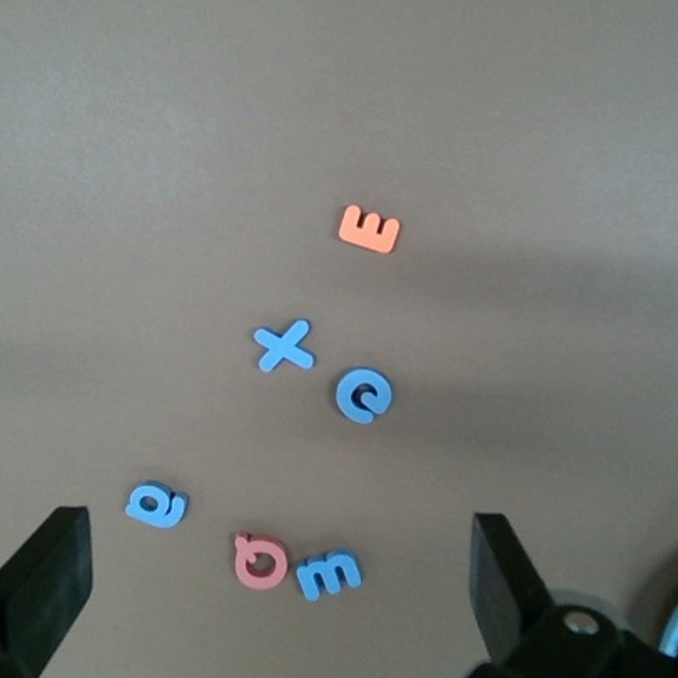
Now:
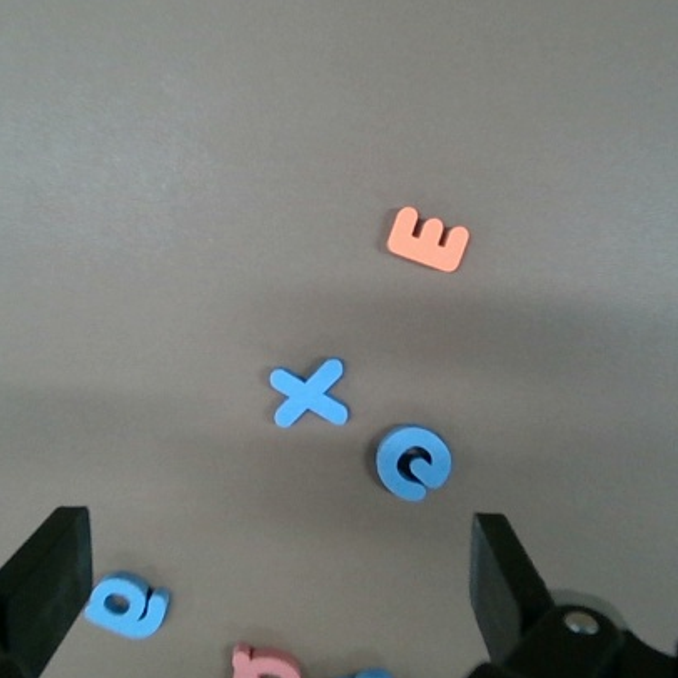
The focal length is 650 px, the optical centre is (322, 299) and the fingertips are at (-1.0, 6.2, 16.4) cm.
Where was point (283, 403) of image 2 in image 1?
[265, 354]
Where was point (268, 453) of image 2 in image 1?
[255, 391]
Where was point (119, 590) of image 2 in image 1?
[149, 493]
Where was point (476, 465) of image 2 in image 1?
[411, 396]
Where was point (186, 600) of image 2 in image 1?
[199, 500]
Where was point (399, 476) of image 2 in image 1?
[353, 406]
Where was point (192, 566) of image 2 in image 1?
[203, 476]
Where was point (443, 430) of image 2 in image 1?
[385, 371]
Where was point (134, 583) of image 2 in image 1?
[160, 488]
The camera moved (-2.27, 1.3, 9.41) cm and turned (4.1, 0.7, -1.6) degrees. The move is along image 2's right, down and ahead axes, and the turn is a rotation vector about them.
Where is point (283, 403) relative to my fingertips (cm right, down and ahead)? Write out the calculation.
Match in image 1: (265, 354)
Lens distortion: small
Without the rotation = (265, 354) rotated by (-4.1, -0.7, 1.6) degrees = (254, 400)
Parallax in x = 254 - 283 = -29 px
Pixels from centre = 254 - 322 = -68 px
Depth = (focal length · move right - pixels from centre · move ahead) / parallax = (650 · (-2.27) - (-68) · 9.41) / (-29) = (-1475.5 - (-639.88)) / (-29) = -835.62 / (-29) = 28.8 cm
Right of the camera = (x - centre x) · depth / focal length = (283 - 322) · 28.8 / 650 = -1.7 cm
Down from the camera = (y - centre y) · depth / focal length = (403 - 299) · 28.8 / 650 = 4.6 cm
From the fingertips = (right, down, depth) - fingertips = (-1.7, 4.6, 28.8) - (-1.0, 6.2, 16.4) = (-0.7, -1.6, 12.4) cm
Between the fingers? no
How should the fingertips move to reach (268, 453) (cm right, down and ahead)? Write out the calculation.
Match in image 1: (255, 391)
Lens distortion: small
Without the rotation = (255, 391) rotated by (-4.1, -0.7, 1.6) degrees = (243, 437)
Parallax in x = 243 - 268 = -25 px
Pixels from centre = 243 - 322 = -79 px
Depth = (focal length · move right - pixels from centre · move ahead) / parallax = (650 · (-2.27) - (-79) · 9.41) / (-25) = (-1475.5 - (-743.39)) / (-25) = -732.11 / (-25) = 29.3 cm
Right of the camera = (x - centre x) · depth / focal length = (268 - 322) · 29.3 / 650 = -2.4 cm
Down from the camera = (y - centre y) · depth / focal length = (453 - 299) · 29.3 / 650 = 6.9 cm
From the fingertips = (right, down, depth) - fingertips = (-2.4, 6.9, 29.3) - (-1.0, 6.2, 16.4) = (-1.4, 0.7, 12.9) cm
Between the fingers? no
